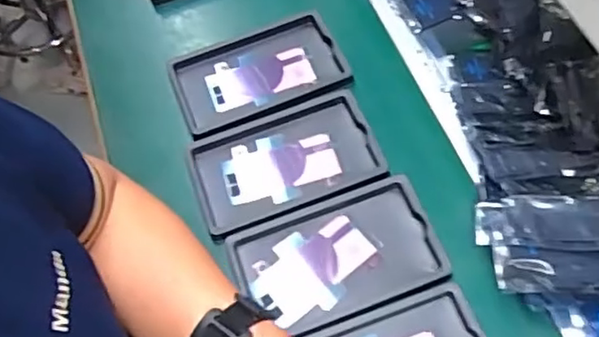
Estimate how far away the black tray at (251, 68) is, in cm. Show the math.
Edge pixels: (178, 103), (337, 46)
True size ≈ 16.3 cm
Size in the image = sqrt((337 - 178)^2 + (103 - 46)^2) = 169 px
Focal length ≈ 610 px
Depth = focal length * true size / size in the image = 610 * 16.3 / 169 = 58.8 cm
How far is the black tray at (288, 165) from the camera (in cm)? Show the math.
Edge pixels: (198, 195), (369, 128)
True size ≈ 16.1 cm
Size in the image = sqrt((369 - 198)^2 + (195 - 128)^2) = 184 px
Depth = focal length * true size / size in the image = 610 * 16.1 / 184 = 53.4 cm
